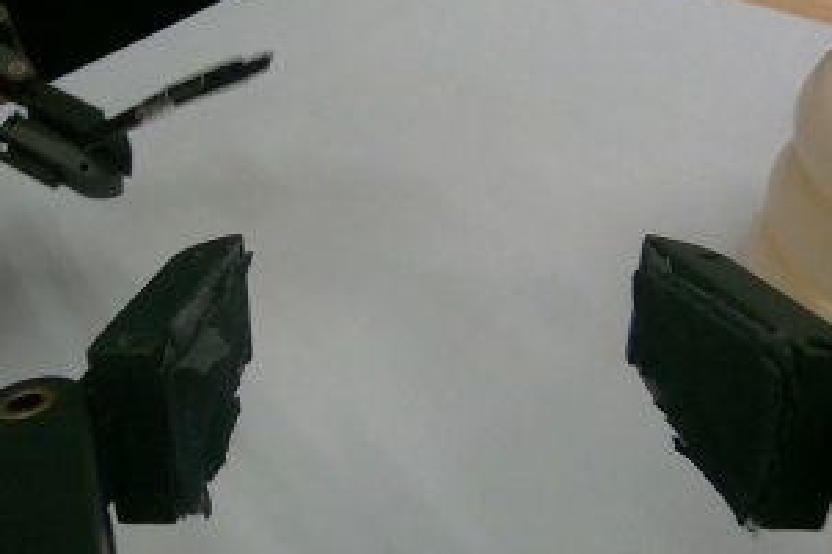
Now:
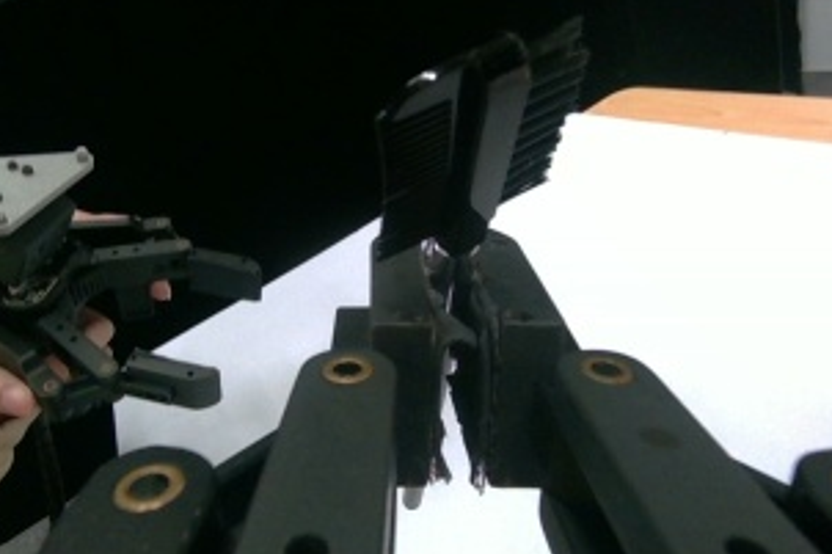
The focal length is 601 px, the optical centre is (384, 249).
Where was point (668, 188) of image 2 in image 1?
[501, 1]
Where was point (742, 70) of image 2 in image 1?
out of view
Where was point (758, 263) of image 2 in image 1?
[562, 77]
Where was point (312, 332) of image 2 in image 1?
hidden
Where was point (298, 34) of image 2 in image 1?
out of view
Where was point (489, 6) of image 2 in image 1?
out of view
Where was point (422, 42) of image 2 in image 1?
out of view
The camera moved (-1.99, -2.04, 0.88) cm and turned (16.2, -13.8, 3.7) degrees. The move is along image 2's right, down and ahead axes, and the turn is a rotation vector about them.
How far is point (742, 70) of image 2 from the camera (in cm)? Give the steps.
In image 1: out of view, so can't triangulate
Depth by eye: about 124.9 cm
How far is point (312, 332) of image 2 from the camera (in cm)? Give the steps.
In image 1: hidden, so can't triangulate
Depth by eye: about 44.8 cm
